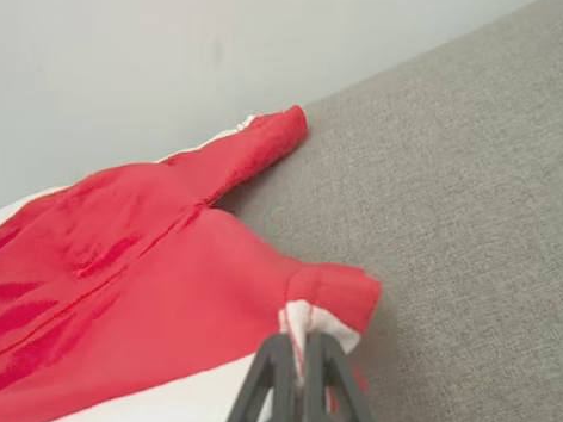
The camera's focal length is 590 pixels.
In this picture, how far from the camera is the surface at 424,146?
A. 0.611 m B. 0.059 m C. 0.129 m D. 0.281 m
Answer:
D.
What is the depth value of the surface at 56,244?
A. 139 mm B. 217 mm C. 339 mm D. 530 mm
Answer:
C.
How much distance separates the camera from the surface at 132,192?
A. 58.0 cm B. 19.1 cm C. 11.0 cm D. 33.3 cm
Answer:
D.
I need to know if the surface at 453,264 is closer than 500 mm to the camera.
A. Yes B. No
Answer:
A.
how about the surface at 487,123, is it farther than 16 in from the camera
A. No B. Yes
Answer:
A.
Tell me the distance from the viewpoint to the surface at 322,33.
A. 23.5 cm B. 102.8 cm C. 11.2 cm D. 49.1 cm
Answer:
D.
